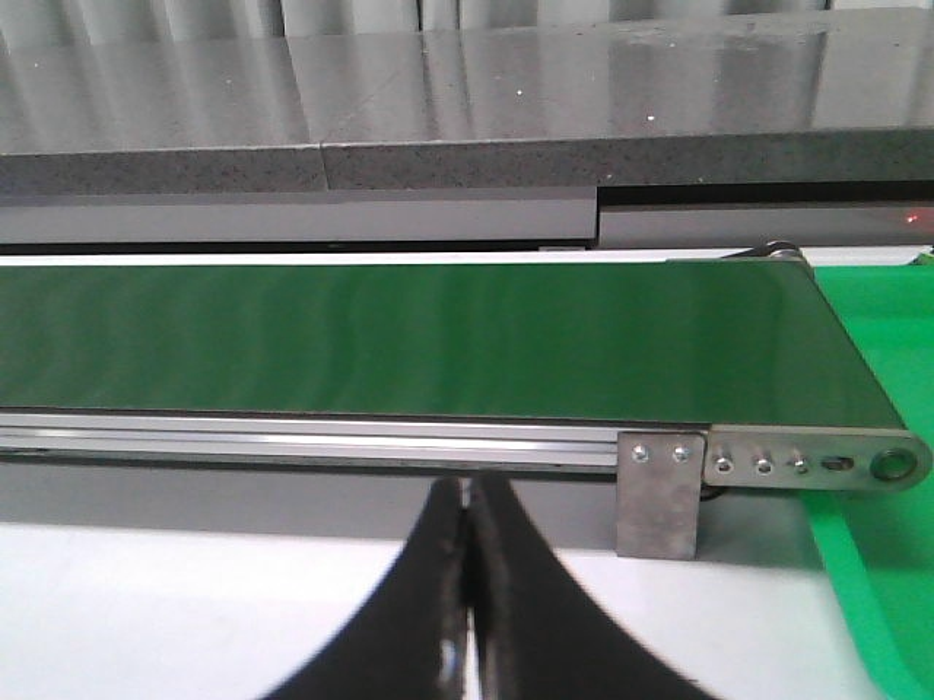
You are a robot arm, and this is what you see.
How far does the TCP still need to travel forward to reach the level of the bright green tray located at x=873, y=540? 6 in
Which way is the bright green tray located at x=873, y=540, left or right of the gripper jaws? right
